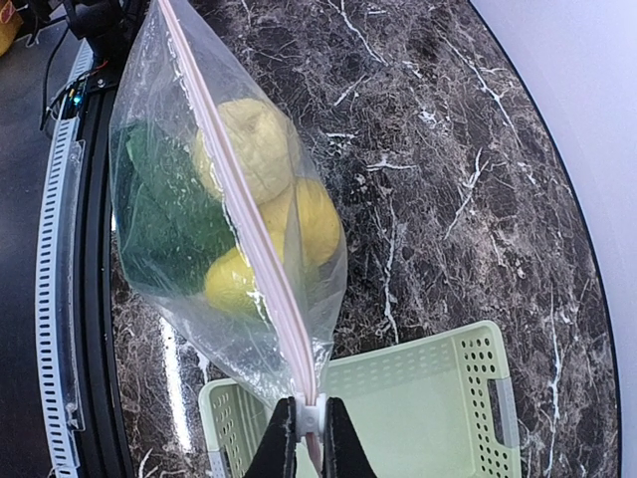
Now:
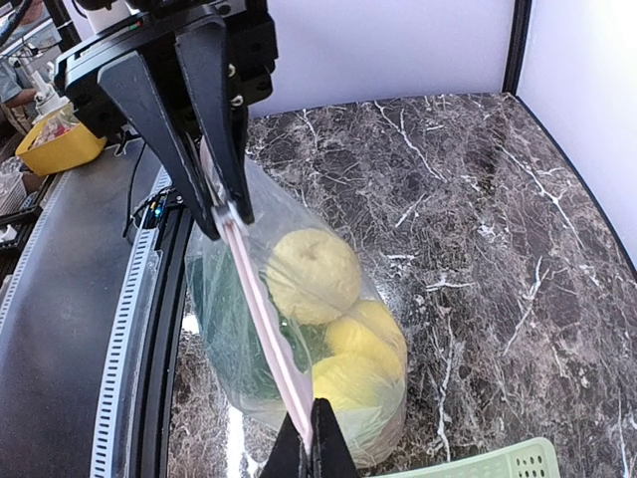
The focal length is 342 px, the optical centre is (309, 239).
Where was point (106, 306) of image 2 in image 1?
[29, 209]
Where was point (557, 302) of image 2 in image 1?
[496, 193]
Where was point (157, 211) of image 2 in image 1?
[76, 99]
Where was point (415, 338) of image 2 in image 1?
[357, 217]
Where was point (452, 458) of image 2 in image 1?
[400, 339]
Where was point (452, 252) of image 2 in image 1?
[393, 134]
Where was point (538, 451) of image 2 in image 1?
[486, 333]
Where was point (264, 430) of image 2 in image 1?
[210, 321]
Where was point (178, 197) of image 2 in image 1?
[99, 81]
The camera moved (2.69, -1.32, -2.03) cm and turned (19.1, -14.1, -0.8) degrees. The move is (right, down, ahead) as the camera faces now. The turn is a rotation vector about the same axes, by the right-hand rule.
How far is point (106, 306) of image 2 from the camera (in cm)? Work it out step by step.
Match in image 1: (29, 209)
Lens distortion: too large to triangulate
Depth by eye: about 48.9 cm
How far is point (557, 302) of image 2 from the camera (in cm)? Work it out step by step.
Match in image 1: (496, 193)
Lens distortion: too large to triangulate
Depth by eye: about 37.7 cm
